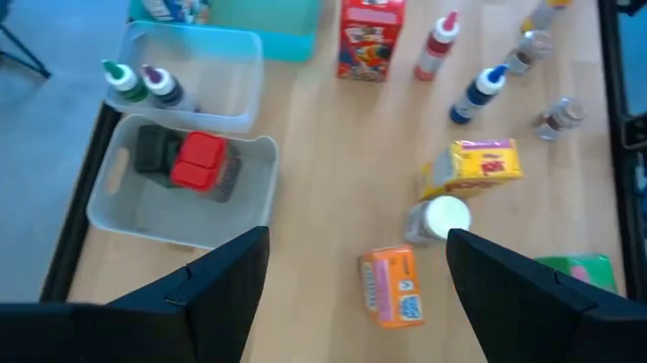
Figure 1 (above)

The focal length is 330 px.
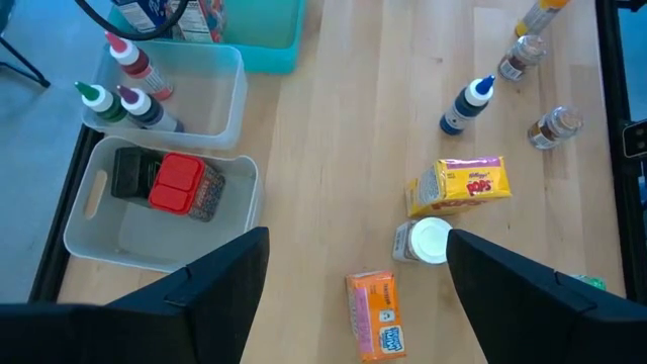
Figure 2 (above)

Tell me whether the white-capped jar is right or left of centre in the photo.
right
